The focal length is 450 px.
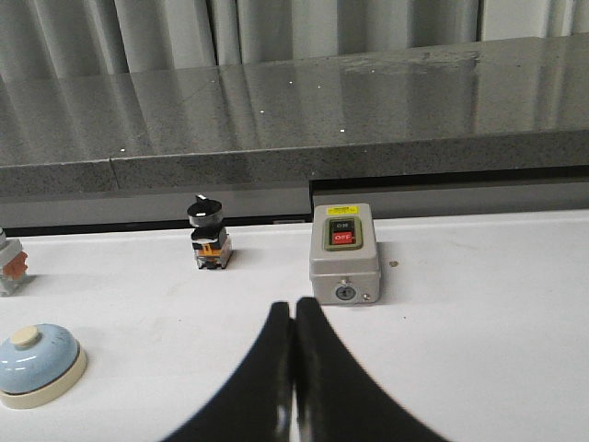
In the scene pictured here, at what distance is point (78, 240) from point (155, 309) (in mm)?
199

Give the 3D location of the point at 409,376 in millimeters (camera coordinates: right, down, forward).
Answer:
(84, 117, 322)

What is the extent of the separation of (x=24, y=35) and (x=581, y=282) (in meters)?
1.25

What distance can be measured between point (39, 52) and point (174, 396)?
3.654ft

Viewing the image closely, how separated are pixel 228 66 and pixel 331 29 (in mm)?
247

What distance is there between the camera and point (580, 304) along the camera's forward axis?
36.9 cm

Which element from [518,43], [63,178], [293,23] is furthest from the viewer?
[293,23]

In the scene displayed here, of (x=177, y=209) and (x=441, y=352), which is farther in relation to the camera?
(x=177, y=209)

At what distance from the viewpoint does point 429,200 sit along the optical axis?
51.3 centimetres

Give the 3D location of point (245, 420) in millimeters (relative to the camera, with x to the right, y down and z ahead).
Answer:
(-7, 30, 65)

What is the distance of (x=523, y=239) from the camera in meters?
0.46

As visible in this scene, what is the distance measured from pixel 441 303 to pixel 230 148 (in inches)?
10.85

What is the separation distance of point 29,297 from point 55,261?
6.8cm

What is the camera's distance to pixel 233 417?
0.07m

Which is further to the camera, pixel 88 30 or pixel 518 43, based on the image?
pixel 88 30

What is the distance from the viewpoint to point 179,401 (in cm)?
32.4

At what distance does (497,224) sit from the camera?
489 millimetres

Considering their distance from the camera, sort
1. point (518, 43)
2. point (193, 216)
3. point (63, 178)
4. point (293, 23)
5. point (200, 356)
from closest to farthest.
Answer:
point (200, 356) → point (193, 216) → point (63, 178) → point (518, 43) → point (293, 23)

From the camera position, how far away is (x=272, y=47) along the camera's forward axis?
106.7cm

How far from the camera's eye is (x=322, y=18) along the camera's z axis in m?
1.02

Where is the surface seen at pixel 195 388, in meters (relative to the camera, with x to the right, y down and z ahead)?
(-0.070, 0.130, 0.334)

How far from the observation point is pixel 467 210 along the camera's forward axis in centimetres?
51.4
